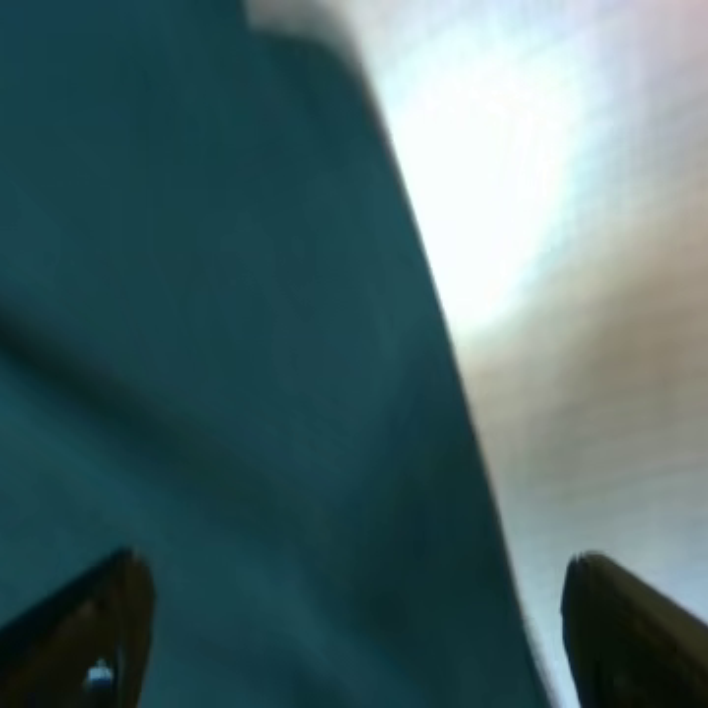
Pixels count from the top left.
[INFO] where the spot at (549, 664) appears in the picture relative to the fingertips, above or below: below
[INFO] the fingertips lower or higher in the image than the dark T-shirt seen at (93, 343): lower
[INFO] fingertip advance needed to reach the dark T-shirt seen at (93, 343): 12.8 cm
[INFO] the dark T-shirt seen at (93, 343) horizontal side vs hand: left
